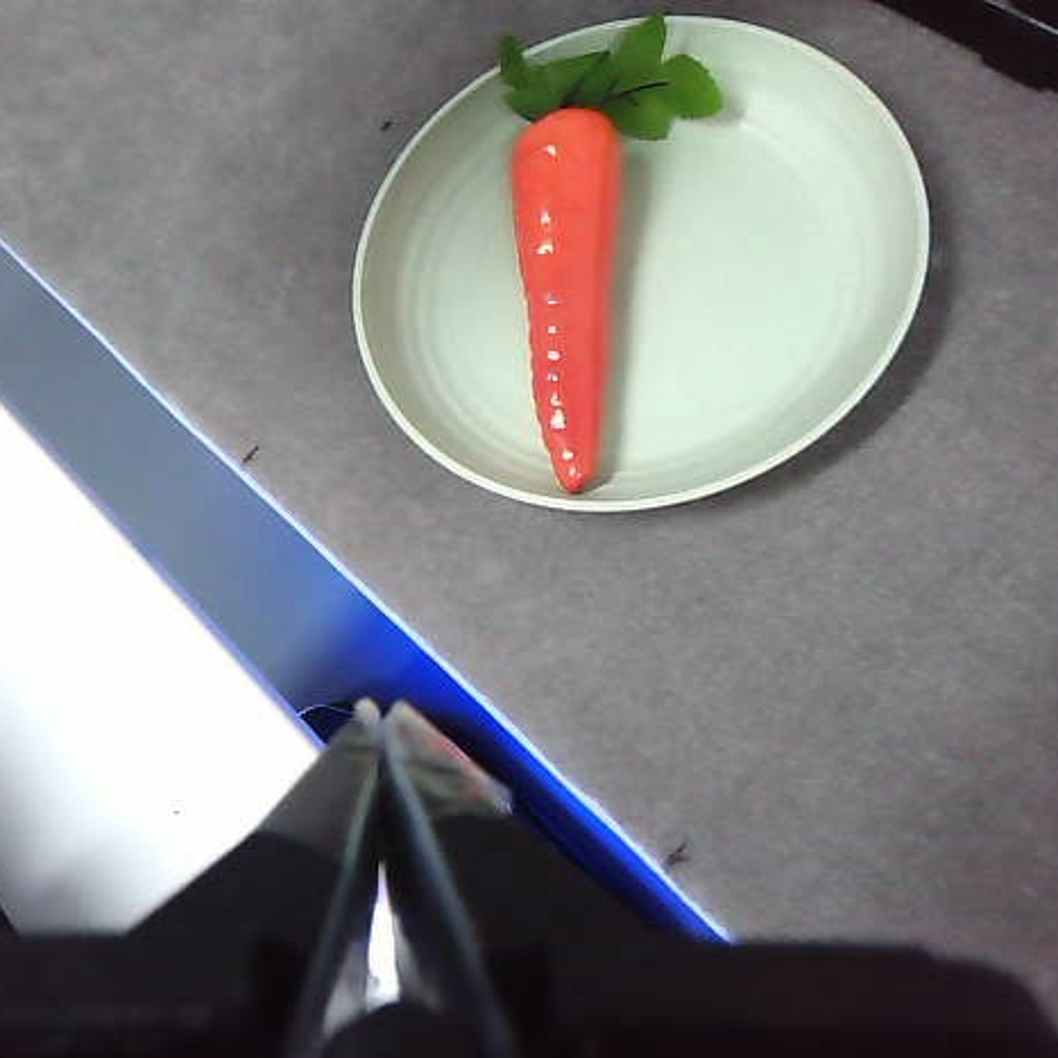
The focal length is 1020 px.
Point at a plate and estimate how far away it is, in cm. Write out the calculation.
Location: (775, 252)
Opposite edges: (361, 354), (922, 188)
Span in the image = sqrt((922 - 361)^2 + (354 - 188)^2) = 585 px
Actual span ≈ 19.5 cm
Distance from the camera = focal length * actual span / span in the image = 1020 * 19.5 / 585 = 34.0 cm
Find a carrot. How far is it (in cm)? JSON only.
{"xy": [569, 282], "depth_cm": 35.8}
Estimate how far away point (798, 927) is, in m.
0.301
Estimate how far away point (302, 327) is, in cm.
41.8
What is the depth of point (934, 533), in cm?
32.4
